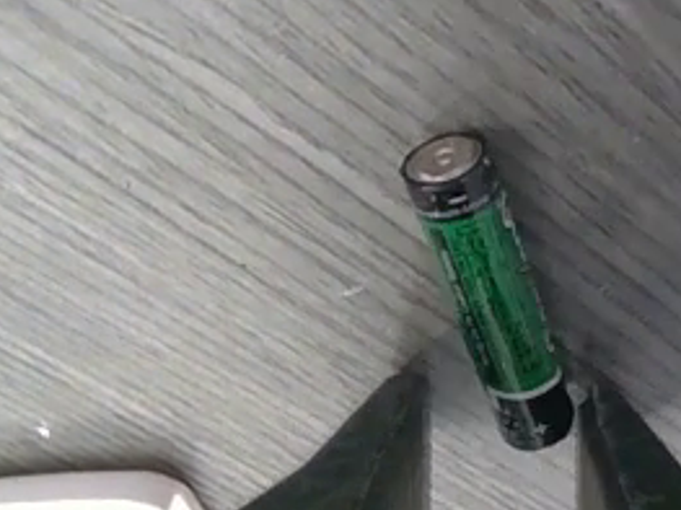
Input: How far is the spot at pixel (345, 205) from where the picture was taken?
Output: 13.1 cm
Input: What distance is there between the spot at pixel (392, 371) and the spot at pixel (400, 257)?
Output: 2.0 cm
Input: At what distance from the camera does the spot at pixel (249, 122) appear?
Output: 12.6 cm
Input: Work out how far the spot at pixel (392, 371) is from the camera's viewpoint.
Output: 14.8 cm
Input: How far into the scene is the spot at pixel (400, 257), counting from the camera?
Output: 13.5 cm
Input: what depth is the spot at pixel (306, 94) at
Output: 12.2 cm
